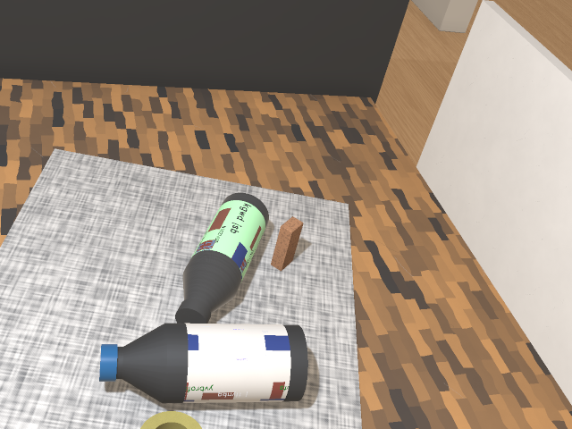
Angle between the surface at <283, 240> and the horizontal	90 deg
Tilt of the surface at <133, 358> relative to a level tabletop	41 deg
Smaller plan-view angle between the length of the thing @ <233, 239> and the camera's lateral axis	76 deg
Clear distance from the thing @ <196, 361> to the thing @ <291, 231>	0.115 m
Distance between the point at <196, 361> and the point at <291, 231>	0.200 m
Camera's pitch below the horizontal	38 deg
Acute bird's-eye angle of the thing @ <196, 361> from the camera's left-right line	9 deg
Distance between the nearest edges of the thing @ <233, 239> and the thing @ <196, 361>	0.013 m
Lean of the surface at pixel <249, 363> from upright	51 deg
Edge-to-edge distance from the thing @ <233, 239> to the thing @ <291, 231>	0.017 m
